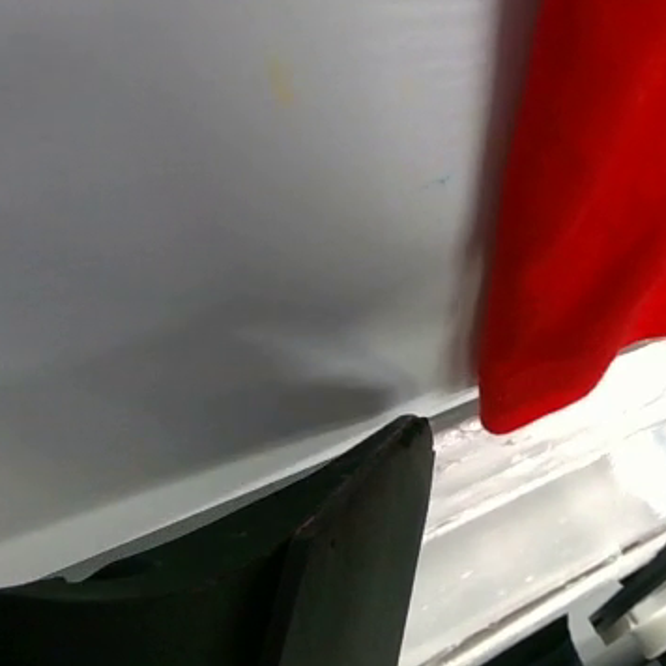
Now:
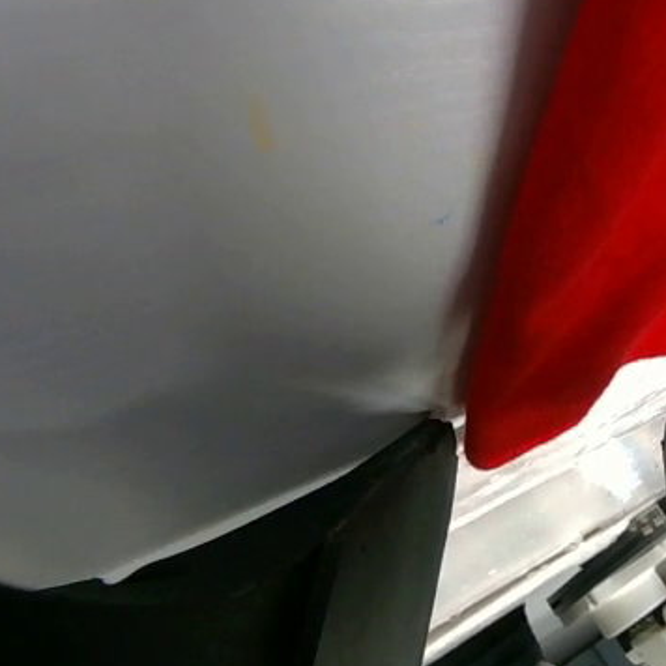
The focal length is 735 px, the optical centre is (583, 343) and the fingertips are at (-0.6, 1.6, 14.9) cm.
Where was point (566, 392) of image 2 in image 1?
[570, 361]
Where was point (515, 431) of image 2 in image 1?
[525, 397]
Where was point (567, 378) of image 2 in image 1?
[570, 347]
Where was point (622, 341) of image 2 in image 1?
[620, 313]
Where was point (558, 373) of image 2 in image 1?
[559, 340]
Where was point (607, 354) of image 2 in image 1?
[606, 326]
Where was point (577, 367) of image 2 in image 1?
[578, 336]
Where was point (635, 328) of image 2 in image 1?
[632, 300]
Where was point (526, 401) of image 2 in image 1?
[532, 366]
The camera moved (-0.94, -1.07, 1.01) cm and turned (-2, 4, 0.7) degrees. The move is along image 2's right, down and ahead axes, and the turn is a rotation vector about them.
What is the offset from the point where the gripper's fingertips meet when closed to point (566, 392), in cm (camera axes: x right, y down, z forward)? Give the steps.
Same point in image 1: (570, 361)
Lens distortion: small
With the camera's turn undone = (570, 361) rotated by (2, -4, -0.7) degrees = (519, 336)
Parallax in y = 336 - 392 = -56 px
Pixels from centre = 336 - 343 = -7 px
Depth = (focal length * move down - pixels from centre * move ahead) / parallax = (735 * (-1.07) - (-7) * 1.01) / (-56) = (-786.45 - (-7.07)) / (-56) = -779.38 / (-56) = 13.9 cm
Right of the camera = (x - centre x) * depth / focal length = (566 - 583) * 13.9 / 735 = -0.3 cm
Down from the camera = (y - centre y) * depth / focal length = (392 - 343) * 13.9 / 735 = 0.9 cm
Offset = (right, down, depth) - fingertips = (-0.3, 0.9, 13.9) - (-0.6, 1.6, 14.9) = (0.3, -0.7, -1.0) cm
Between the fingers? maybe
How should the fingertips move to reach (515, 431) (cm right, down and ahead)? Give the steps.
Same point in image 1: (525, 397)
Lens distortion: small
With the camera's turn undone = (525, 397) rotated by (2, -4, -0.7) degrees = (474, 373)
Parallax in y = 373 - 431 = -58 px
Pixels from centre = 373 - 343 = 30 px
Depth = (focal length * move down - pixels from centre * move ahead) / parallax = (735 * (-1.07) - 30 * 1.01) / (-58) = (-786.45 - 30.3) / (-58) = -816.75 / (-58) = 14.1 cm
Right of the camera = (x - centre x) * depth / focal length = (515 - 583) * 14.1 / 735 = -1.3 cm
Down from the camera = (y - centre y) * depth / focal length = (431 - 343) * 14.1 / 735 = 1.7 cm
Offset = (right, down, depth) - fingertips = (-1.3, 1.7, 14.1) - (-0.6, 1.6, 14.9) = (-0.7, 0.1, -0.8) cm
Between the fingers? yes
